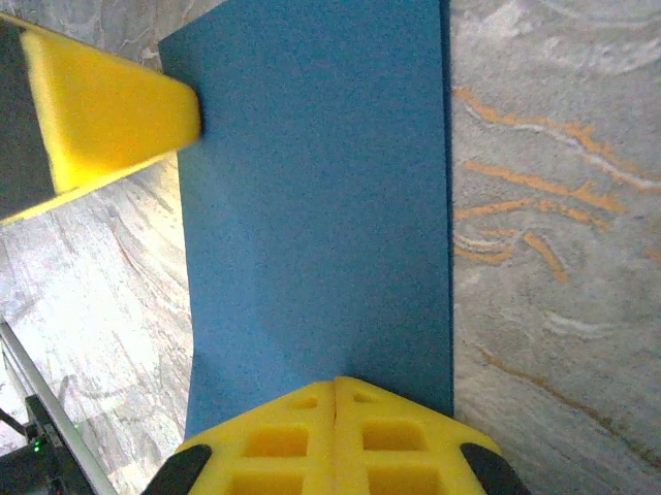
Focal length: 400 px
how much sideways and how much vertical for the gripper to target the thin dark blue paper sheet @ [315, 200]
[centimetres] Answer in a sentence. -> Lining up the fingers on the thin dark blue paper sheet means moving them 0.5 centimeters to the left and 4.3 centimeters up.
Tell me the distance from the viewpoint to the thin dark blue paper sheet. [centimetres] Answer in a sentence. -> The distance from the camera to the thin dark blue paper sheet is 8.9 centimeters.
